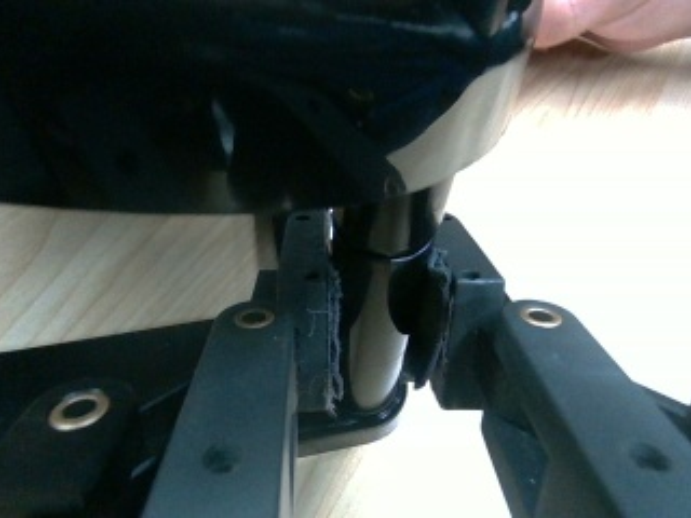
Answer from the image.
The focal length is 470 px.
Given point (232, 264) and point (443, 335), return the one closer to the camera. Point (443, 335).
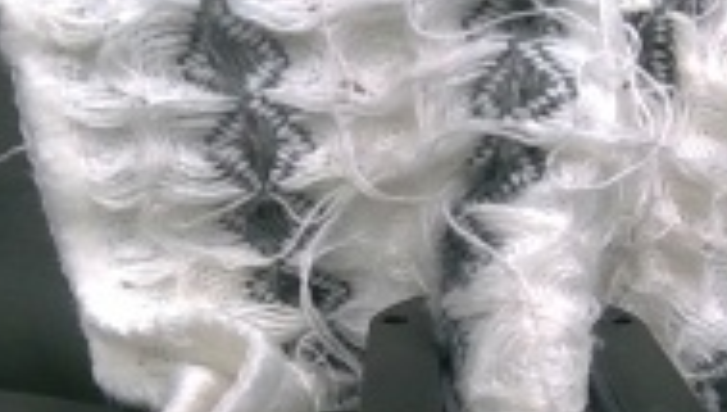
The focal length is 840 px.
Given point (467, 252) and point (194, 275), return the one closer to the camera. Point (467, 252).
